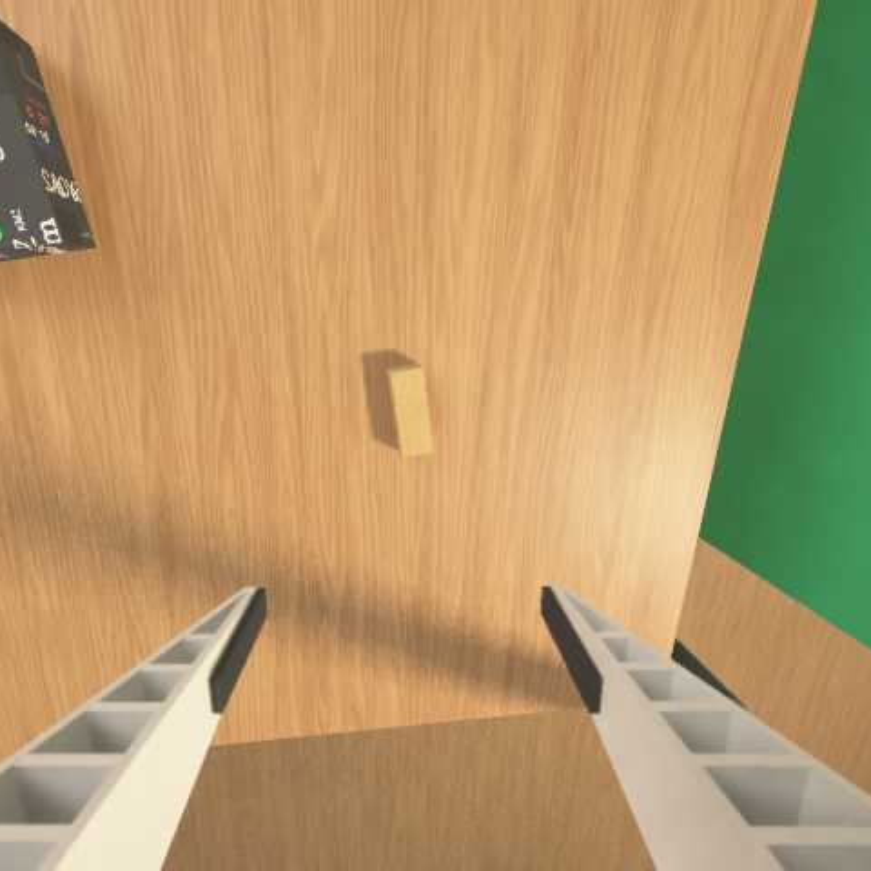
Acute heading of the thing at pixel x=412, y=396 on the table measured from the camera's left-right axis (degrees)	84
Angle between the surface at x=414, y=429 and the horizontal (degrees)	0
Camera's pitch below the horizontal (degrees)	69
